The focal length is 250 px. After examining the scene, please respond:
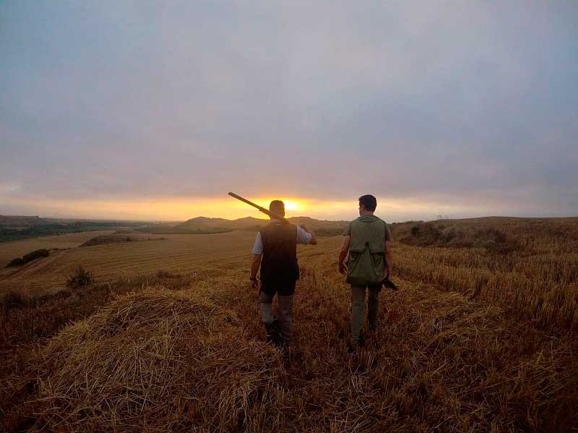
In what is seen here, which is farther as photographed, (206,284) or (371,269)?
(206,284)

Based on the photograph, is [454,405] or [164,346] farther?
[164,346]

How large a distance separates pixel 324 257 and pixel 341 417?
11.2 meters

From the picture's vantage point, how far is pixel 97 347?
3.71 m

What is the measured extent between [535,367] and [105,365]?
580cm

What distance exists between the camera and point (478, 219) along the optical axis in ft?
109

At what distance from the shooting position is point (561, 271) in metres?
6.77

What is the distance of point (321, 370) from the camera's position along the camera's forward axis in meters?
3.58

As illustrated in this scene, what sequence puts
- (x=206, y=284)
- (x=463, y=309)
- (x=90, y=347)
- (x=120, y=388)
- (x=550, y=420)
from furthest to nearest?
(x=206, y=284) > (x=463, y=309) > (x=90, y=347) > (x=120, y=388) > (x=550, y=420)

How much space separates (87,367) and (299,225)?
3666mm

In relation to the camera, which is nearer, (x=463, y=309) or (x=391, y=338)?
(x=391, y=338)

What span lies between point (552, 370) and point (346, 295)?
3892mm

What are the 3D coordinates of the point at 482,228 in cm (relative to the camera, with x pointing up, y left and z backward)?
(-81, -1351, -1744)

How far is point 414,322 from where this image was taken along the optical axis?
4.91 m

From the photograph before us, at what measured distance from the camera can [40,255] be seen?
23484 millimetres

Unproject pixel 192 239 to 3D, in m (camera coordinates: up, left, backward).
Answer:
(-3.76, 15.70, -40.59)

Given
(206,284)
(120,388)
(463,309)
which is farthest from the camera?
(206,284)

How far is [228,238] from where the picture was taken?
4122cm

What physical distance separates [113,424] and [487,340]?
533 centimetres

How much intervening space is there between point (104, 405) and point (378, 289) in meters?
4.16

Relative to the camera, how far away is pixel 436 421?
2.76 meters

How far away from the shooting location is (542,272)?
266 inches

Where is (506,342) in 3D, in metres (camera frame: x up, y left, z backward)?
(-2.01, -3.48, -3.98)
